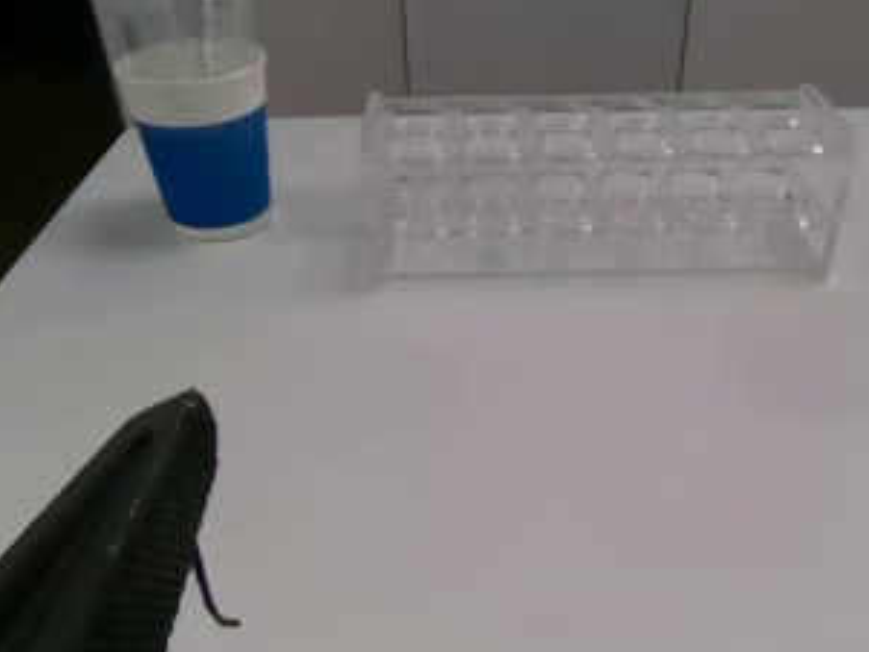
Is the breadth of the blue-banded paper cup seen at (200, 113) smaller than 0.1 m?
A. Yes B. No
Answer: A
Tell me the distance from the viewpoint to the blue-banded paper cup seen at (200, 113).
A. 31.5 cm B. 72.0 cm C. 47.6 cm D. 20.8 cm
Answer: C
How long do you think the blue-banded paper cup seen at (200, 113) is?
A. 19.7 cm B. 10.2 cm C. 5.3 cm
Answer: B
